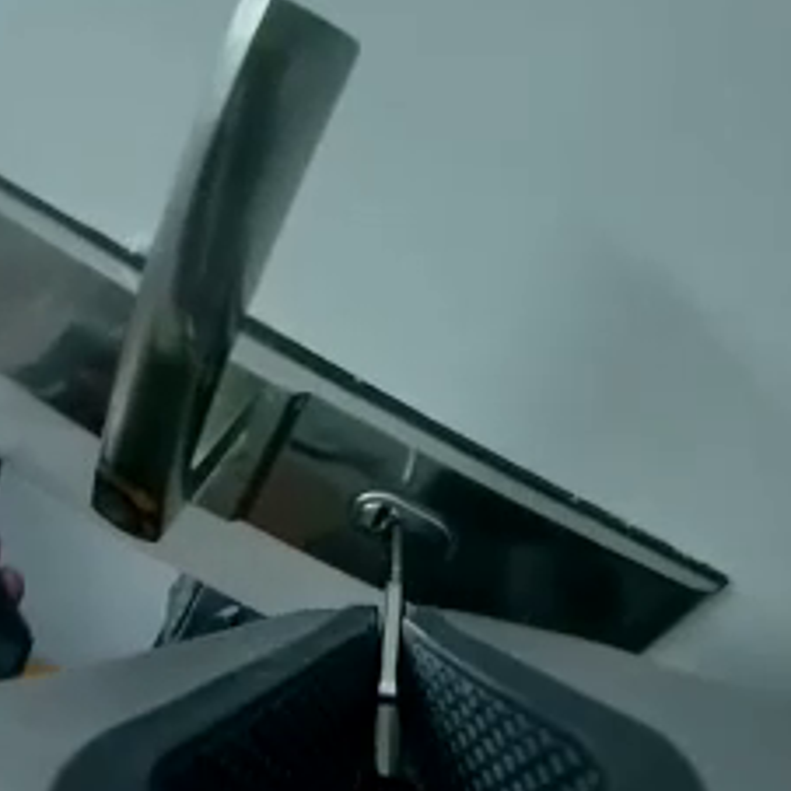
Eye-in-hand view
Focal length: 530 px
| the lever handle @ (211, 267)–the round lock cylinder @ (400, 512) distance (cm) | 11.6 |
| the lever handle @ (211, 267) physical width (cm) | 2.2 |
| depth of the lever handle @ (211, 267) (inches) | 3.8 |
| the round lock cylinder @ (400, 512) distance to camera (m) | 0.181 |
